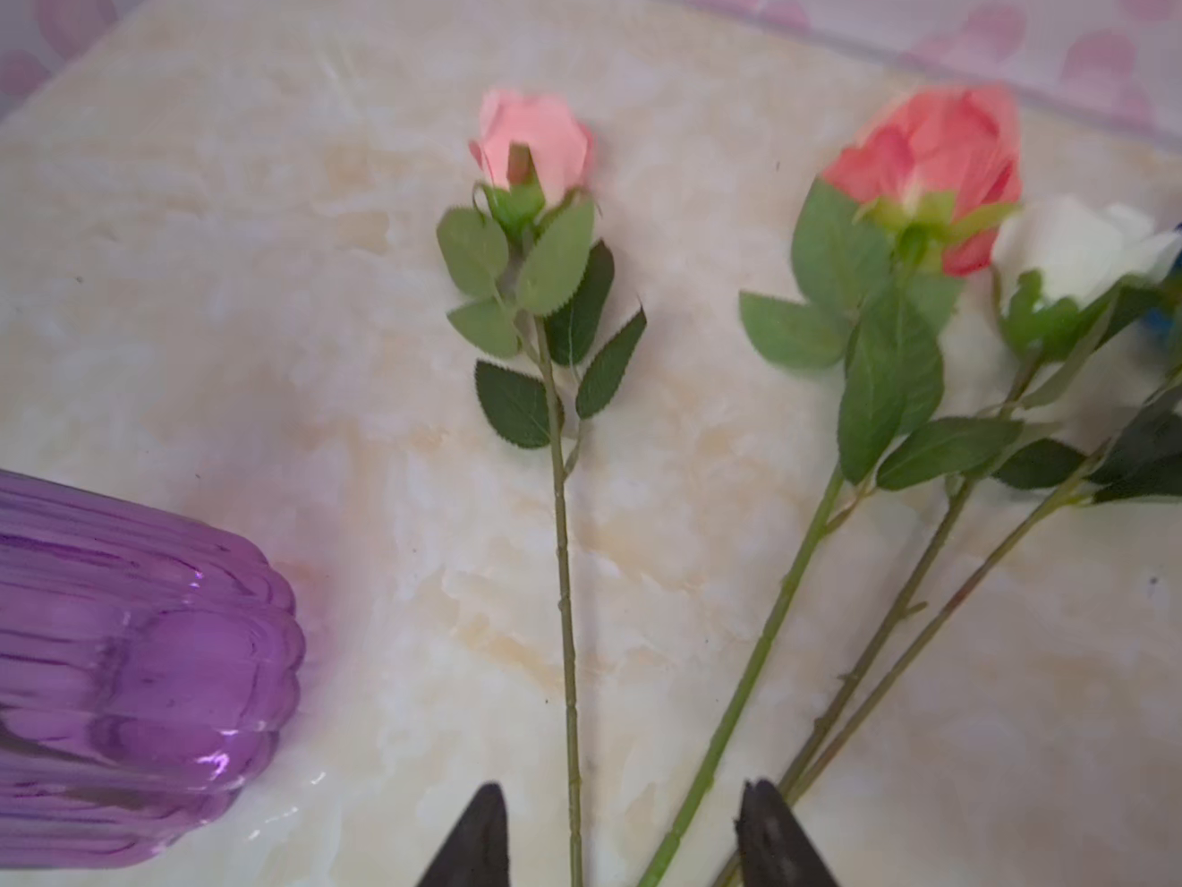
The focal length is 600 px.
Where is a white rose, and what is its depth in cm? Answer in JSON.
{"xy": [1086, 245], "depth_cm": 22.4}
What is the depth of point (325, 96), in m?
0.356
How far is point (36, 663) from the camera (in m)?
0.153
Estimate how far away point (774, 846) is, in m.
0.077
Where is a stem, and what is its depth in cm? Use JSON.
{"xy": [818, 525], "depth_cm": 23.4}
